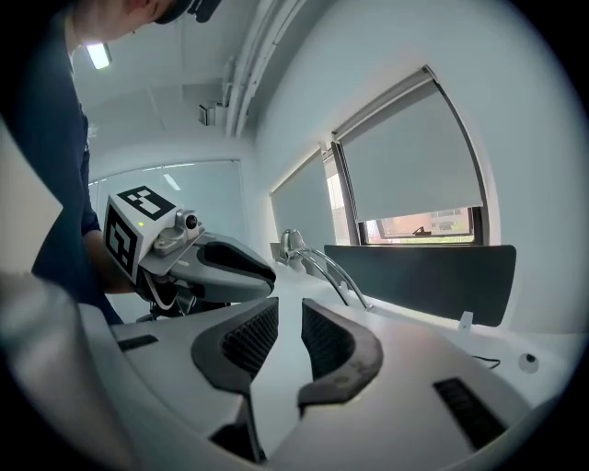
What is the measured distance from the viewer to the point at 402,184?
0.569 metres

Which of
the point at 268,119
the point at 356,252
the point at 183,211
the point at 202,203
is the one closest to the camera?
the point at 183,211

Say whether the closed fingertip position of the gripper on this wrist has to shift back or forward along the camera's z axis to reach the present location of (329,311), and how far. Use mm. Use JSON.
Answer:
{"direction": "back", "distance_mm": 26}

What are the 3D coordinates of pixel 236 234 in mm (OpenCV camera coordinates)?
(-803, 6, 1864)

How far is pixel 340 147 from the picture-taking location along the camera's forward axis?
86.3 cm

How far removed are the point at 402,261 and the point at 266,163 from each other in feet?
5.915

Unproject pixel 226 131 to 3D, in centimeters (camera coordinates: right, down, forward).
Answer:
(-101.3, -154.5, 168.7)

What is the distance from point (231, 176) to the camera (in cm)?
184.3

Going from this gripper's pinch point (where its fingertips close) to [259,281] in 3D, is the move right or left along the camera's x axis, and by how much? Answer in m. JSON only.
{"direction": "left", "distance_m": 0.027}

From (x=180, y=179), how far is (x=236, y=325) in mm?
2283

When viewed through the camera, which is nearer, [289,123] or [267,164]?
[289,123]

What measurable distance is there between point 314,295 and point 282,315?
8.65 inches

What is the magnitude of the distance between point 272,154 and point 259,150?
0.577 m

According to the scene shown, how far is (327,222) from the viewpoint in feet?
3.461

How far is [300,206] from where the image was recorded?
1.357m

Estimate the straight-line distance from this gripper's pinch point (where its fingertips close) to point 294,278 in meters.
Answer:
0.999

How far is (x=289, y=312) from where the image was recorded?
60.2cm

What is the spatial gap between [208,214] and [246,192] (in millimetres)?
617

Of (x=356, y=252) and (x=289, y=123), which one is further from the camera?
(x=289, y=123)

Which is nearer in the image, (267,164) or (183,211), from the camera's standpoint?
(183,211)

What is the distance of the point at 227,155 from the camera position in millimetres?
1808

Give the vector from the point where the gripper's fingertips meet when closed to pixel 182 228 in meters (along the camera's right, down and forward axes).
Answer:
(-0.119, -0.059, 0.025)

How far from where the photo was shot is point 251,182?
195.2 cm

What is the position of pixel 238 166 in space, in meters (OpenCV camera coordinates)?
(-0.829, -0.999, 1.880)

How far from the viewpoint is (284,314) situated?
1.943 feet

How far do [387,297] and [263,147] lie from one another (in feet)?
6.760

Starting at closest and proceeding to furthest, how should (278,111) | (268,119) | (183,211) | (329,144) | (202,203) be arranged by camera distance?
(183,211) → (329,144) → (278,111) → (268,119) → (202,203)
